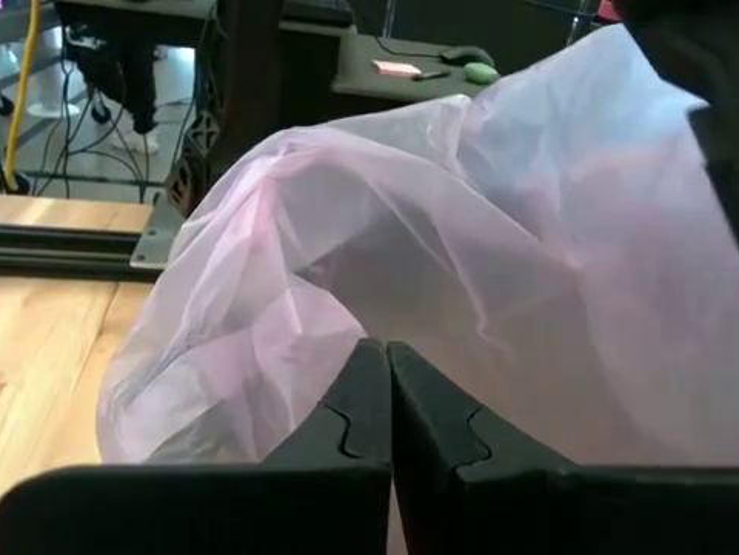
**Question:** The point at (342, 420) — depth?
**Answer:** It's 0.069 m away.

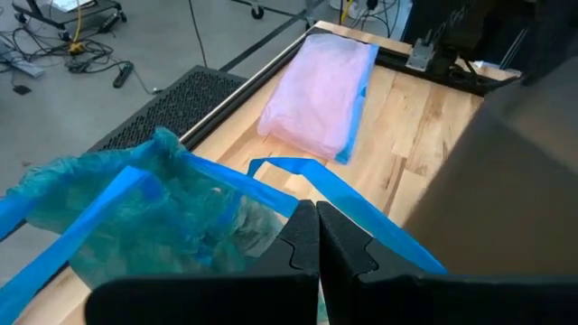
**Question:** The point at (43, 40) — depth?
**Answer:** It's 2.186 m away.

